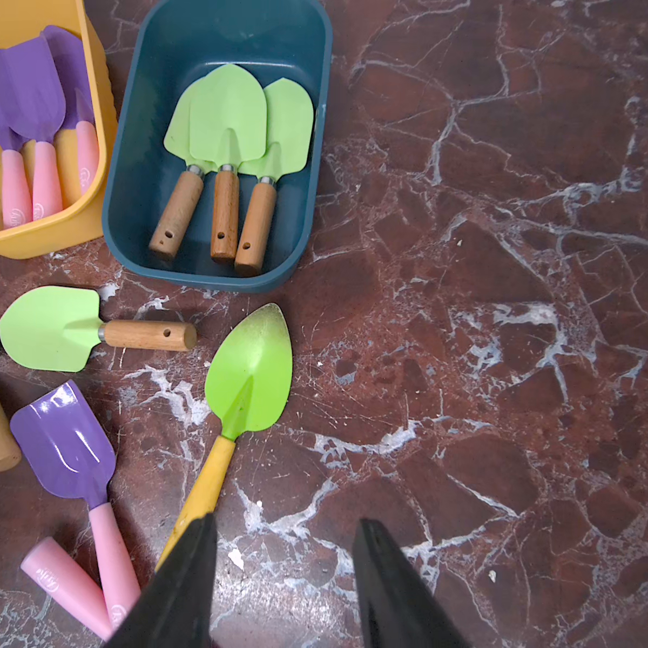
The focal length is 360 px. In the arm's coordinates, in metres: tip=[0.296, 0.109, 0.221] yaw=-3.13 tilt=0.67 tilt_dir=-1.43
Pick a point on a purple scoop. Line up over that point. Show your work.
Purple scoop: pixel (59, 433)
Spot straight below the gripper: (310, 446)
Error right in the image ~ -0.214 m
Error up in the image ~ 0.007 m
Image right, in the arm's axes = (cos(yaw), sin(yaw)) = (cos(-3.13), sin(-3.13)) = (-1.000, -0.012)
Image up, in the arm's axes = (-sin(yaw), cos(yaw)) = (0.012, -1.000)
Move = error right * image right + error up * image up = -0.214 * (-1.000, -0.012) + 0.007 * (0.012, -1.000) = (0.214, -0.004) m
New position = tip + move = (0.296, 0.109) + (0.214, -0.004) = (0.510, 0.105) m
Distance to move = sqrt(0.214**2 + (-0.004)**2) = 0.214 m
Lined up to begin with (within 0.02 m)? 0.214 >= 0.02, so no
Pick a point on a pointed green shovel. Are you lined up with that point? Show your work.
Pointed green shovel: pixel (249, 372)
Spot straight below the gripper: (310, 446)
Error right in the image ~ -0.052 m
Error up in the image ~ 0.058 m
Image right, in the arm's axes = (cos(yaw), sin(yaw)) = (cos(-3.13), sin(-3.13)) = (-1.000, -0.012)
Image up, in the arm's axes = (-sin(yaw), cos(yaw)) = (0.012, -1.000)
Move = error right * image right + error up * image up = -0.052 * (-1.000, -0.012) + 0.058 * (0.012, -1.000) = (0.053, -0.057) m
New position = tip + move = (0.296, 0.109) + (0.053, -0.057) = (0.349, 0.052) m
Distance to move = sqrt(0.053**2 + (-0.057)**2) = 0.078 m
Lined up (within 0.02 m)? 0.078 >= 0.02, so no
